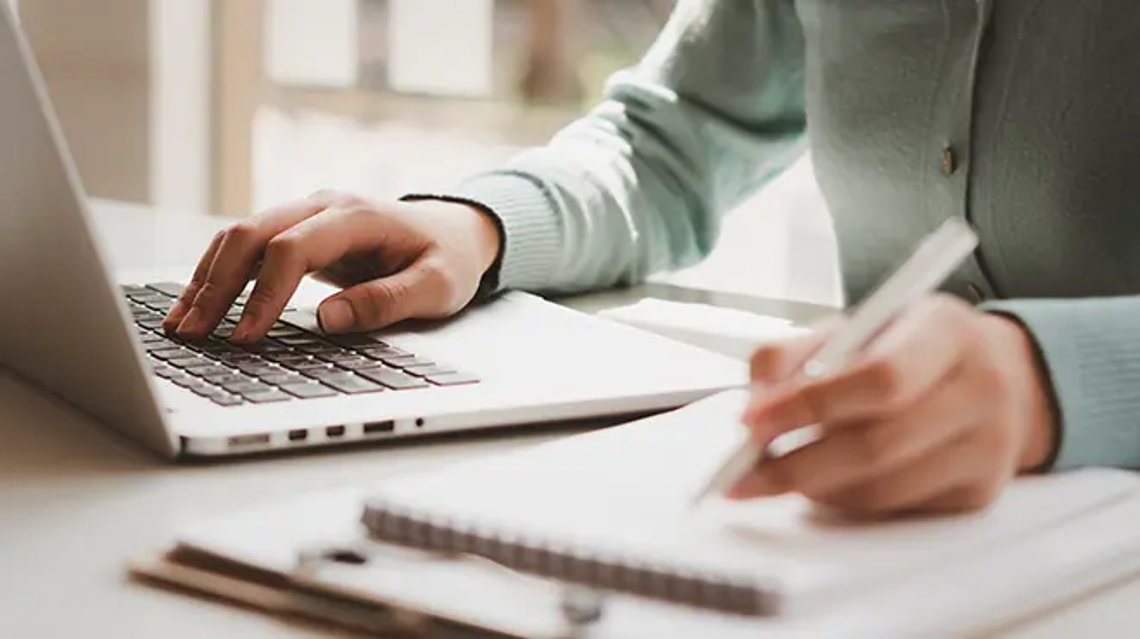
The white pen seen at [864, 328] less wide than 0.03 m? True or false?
true
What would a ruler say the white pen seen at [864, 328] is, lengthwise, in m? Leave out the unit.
0.154
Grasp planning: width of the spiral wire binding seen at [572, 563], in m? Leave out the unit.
0.011
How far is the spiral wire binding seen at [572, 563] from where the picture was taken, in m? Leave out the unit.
0.862
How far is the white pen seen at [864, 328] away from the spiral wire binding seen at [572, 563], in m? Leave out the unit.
0.174
